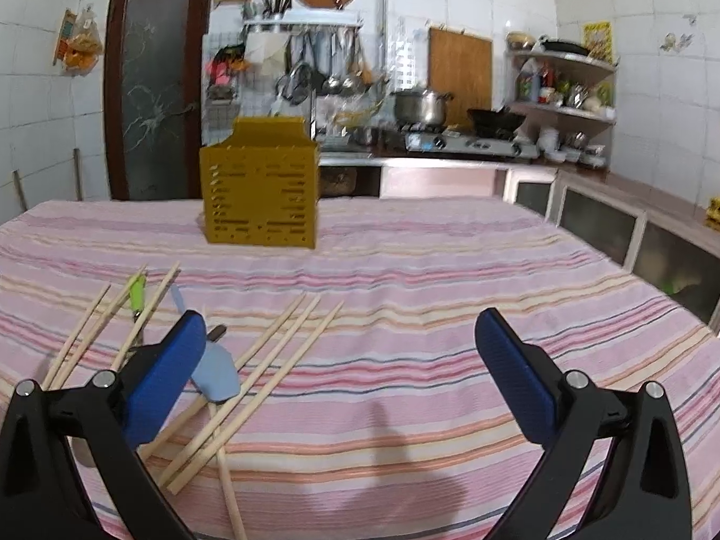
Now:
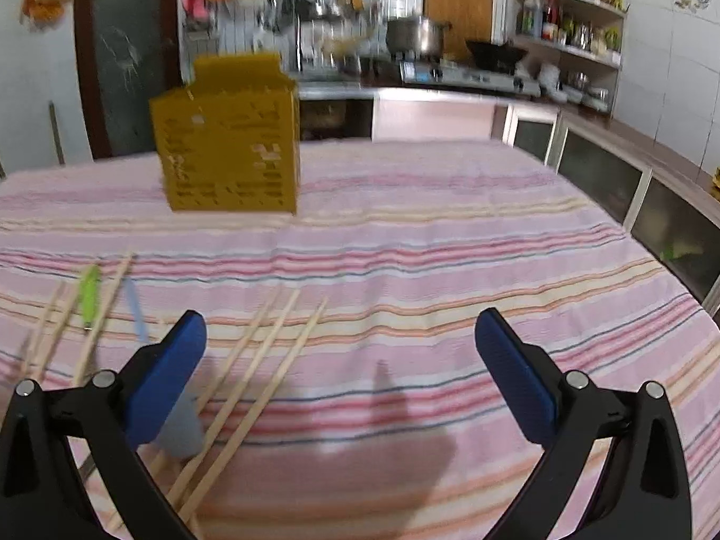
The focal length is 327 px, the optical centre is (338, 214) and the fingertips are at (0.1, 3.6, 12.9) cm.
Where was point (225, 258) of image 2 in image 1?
[257, 275]
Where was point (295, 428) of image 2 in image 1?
[314, 384]
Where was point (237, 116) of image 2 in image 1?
[271, 165]
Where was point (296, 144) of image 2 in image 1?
[316, 195]
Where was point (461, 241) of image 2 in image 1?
[452, 267]
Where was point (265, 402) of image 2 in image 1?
[289, 367]
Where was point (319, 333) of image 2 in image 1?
[335, 324]
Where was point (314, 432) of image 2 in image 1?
[329, 386]
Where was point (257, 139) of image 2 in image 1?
[286, 186]
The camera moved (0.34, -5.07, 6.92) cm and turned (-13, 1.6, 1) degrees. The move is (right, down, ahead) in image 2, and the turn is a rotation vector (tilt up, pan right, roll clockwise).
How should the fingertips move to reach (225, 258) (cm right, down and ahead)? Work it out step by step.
In image 1: (257, 275)
Lens distortion: small
With the camera's turn undone = (257, 275) rotated by (13, -1.6, -1) degrees = (249, 202)
Parallax in y = 202 - 258 = -56 px
Pixels from centre = 202 - 214 = -12 px
Depth = (focal length · move down - pixels from centre · move ahead) / parallax = (327 · (-5.07) - (-12) · 6.92) / (-56) = (-1657.89 - (-83.04)) / (-56) = -1574.85 / (-56) = 28.1 cm
Right of the camera ≈ -10.2 cm
Down from the camera ≈ 4.0 cm
From the fingertips = (right, down, depth) - fingertips = (-10.2, 4.0, 28.1) - (0.1, 3.6, 12.9) = (-10.3, 0.4, 15.2) cm
Would closing now pinch that exact spot? no
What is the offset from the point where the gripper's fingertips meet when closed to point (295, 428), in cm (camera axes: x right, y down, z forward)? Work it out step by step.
In image 1: (314, 384)
Lens distortion: too large to triangulate
Depth ≈ 15.2 cm
Right of the camera ≈ -2.4 cm
Down from the camera ≈ 11.9 cm
From the fingertips = (right, down, depth) - fingertips = (-2.4, 11.9, 15.2) - (0.1, 3.6, 12.9) = (-2.5, 8.3, 2.3) cm
Would closing now pinch that exact spot? no
